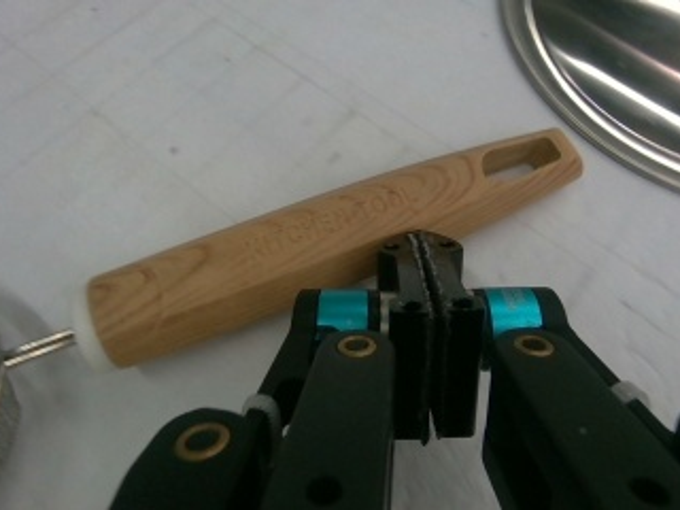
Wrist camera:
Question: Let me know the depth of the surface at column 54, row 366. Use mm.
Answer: ~106 mm

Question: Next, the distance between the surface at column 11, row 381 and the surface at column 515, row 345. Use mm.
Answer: ~106 mm

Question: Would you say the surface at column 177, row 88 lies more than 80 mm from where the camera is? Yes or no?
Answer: yes

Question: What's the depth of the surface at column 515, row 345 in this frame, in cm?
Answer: ~6.7 cm

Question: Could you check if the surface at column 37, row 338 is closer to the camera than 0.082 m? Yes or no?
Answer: no

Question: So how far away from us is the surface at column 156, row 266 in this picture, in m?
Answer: ~0.098 m

